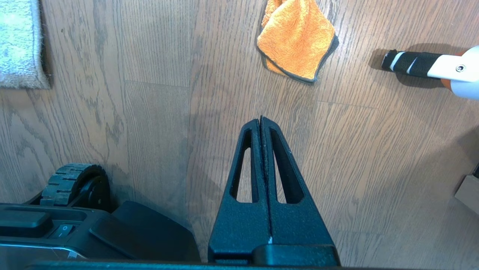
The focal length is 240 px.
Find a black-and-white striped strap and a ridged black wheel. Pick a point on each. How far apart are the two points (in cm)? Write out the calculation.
Black-and-white striped strap: pixel (409, 63), depth ≈ 36.2 cm
Ridged black wheel: pixel (67, 181), depth ≈ 43.3 cm
Gap across the image ≈ 59.9 cm
Depth gap = 43.3 - 36.2 = 7.1 cm
Straight-line distance = sqrt(gap across the image^2 + depth gap^2) = sqrt(59.9^2 + 7.1^2) = 60.3 cm
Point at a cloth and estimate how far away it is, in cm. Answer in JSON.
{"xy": [296, 36], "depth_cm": 39.0}
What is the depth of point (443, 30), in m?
0.418
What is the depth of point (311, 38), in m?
0.406
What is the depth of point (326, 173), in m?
0.520
